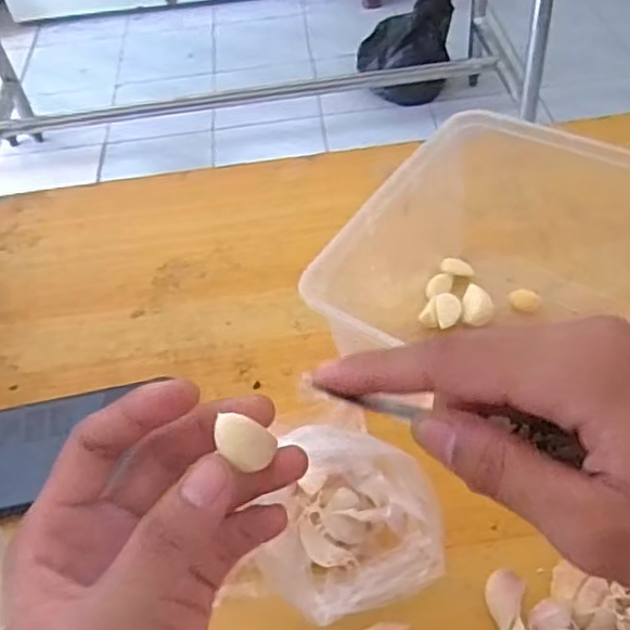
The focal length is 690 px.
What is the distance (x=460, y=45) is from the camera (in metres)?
1.95

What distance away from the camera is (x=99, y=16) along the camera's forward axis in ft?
7.90

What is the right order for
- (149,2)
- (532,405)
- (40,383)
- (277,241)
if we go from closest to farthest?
1. (532,405)
2. (40,383)
3. (277,241)
4. (149,2)

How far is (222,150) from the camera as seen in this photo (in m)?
1.88

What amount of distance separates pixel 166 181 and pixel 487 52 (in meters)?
1.38

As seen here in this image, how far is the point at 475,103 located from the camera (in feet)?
5.84

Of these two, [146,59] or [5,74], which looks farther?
[146,59]

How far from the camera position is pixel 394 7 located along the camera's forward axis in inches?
89.49

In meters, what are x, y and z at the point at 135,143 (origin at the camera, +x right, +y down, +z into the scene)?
(-0.490, -0.466, 1.900)

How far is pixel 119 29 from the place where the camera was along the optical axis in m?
2.35

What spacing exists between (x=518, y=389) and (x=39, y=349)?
0.38 metres

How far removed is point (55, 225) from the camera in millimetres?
570

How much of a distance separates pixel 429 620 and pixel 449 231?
260 millimetres

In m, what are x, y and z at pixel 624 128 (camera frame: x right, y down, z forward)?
(0.260, -0.157, 0.575)

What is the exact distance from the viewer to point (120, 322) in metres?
0.50

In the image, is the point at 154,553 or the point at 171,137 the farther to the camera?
the point at 171,137

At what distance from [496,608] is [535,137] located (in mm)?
283

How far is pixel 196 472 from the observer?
22.4 centimetres

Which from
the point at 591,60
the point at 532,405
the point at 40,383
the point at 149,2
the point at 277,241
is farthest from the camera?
the point at 149,2

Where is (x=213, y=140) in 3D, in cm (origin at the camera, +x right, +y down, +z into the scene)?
(-27.6, -47.4, 188.8)

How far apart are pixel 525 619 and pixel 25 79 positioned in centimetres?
225.3

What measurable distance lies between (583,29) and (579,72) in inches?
12.33

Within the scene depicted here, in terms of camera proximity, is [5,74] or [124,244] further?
[5,74]
